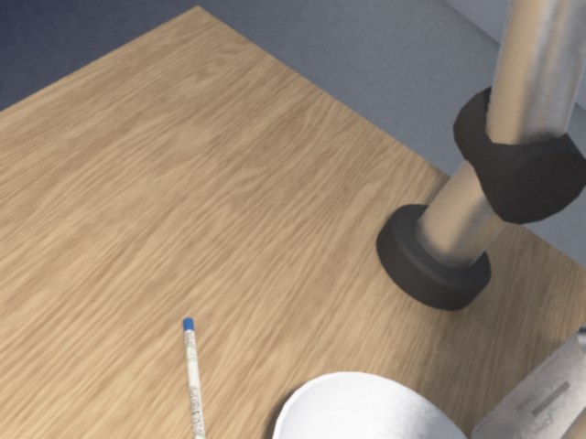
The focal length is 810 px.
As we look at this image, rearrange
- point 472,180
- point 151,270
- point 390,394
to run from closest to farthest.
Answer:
1. point 390,394
2. point 151,270
3. point 472,180

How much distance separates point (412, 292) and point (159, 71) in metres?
0.32

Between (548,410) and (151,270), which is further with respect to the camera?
(151,270)

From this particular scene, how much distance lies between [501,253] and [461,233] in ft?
0.54

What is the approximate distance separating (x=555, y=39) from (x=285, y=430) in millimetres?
311

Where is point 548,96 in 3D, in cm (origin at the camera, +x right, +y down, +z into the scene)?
(18.2, -8.8, 57.6)

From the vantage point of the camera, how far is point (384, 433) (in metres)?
0.55

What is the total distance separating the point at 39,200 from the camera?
23.17 inches

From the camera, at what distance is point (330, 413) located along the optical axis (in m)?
0.54

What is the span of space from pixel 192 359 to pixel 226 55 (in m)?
0.42

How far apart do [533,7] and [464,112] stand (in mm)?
142

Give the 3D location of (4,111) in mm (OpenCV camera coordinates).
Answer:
(-228, -86, 639)

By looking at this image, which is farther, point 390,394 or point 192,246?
point 192,246

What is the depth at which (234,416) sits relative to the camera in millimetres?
531

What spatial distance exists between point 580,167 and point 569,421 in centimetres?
19.5

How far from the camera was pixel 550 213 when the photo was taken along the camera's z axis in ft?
2.15

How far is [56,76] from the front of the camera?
2.20 m

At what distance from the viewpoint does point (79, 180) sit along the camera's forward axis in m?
0.62

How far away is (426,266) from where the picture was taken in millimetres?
685

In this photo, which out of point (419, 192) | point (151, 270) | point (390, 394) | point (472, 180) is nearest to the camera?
point (390, 394)

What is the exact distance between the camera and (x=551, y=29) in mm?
536

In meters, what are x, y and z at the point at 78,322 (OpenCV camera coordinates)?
(-0.140, 0.067, 0.528)

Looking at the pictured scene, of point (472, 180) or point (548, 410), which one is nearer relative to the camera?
point (548, 410)
